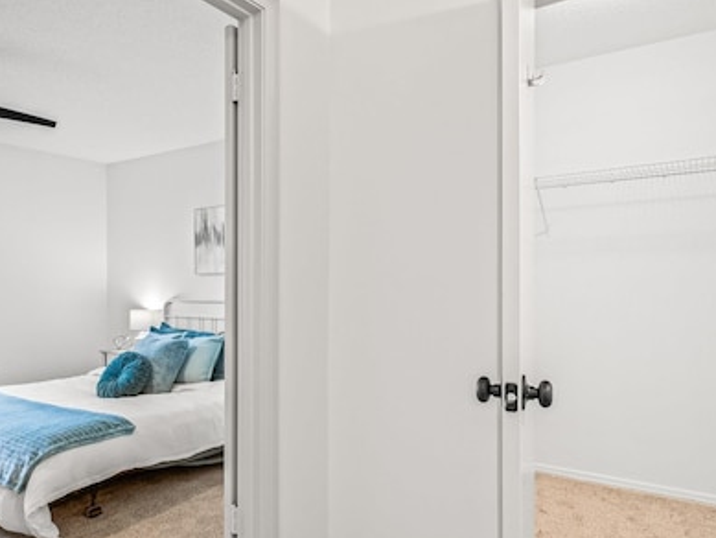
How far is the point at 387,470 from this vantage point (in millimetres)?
2010

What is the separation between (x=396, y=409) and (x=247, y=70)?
4.30 ft

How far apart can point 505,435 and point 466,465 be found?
0.72m

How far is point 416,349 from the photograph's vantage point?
1.96 m

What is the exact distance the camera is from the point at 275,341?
191cm

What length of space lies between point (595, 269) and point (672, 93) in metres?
1.05

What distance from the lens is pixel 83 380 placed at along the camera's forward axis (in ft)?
13.5

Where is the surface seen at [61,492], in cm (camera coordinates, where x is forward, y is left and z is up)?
(265, 143, -108)

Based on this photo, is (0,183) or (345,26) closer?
(345,26)

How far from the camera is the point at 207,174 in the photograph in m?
5.37

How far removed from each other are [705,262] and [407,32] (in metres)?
2.06

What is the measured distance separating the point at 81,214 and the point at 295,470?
4.96 metres

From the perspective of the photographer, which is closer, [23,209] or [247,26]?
[247,26]

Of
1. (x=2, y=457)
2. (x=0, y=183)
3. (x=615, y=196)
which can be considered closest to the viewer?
(x=2, y=457)

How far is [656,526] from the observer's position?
261 centimetres

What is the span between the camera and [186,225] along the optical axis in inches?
217

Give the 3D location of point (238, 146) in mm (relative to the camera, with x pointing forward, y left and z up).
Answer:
(1971, 421, 431)

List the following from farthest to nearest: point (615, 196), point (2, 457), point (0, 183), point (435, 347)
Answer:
point (0, 183)
point (615, 196)
point (2, 457)
point (435, 347)

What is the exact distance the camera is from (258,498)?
186cm

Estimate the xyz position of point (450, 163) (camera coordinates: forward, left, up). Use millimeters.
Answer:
(1910, -323, 366)

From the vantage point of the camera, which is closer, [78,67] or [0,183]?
[78,67]

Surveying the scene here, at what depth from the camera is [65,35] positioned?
3.09 meters

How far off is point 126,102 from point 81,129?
3.24ft
